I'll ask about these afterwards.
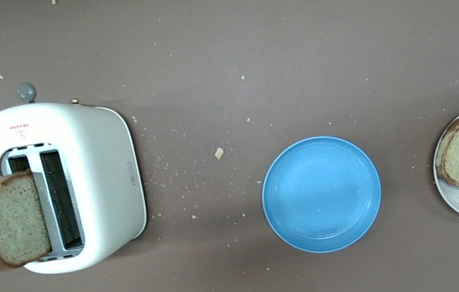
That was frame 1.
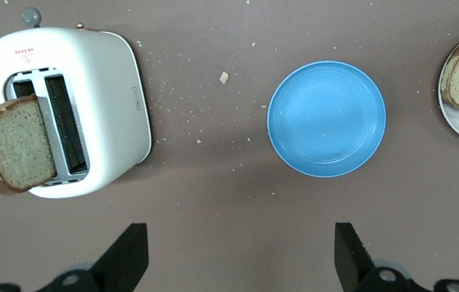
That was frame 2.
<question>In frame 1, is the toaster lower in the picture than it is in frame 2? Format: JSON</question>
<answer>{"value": "yes"}</answer>
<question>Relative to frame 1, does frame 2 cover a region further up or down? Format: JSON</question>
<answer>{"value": "down"}</answer>
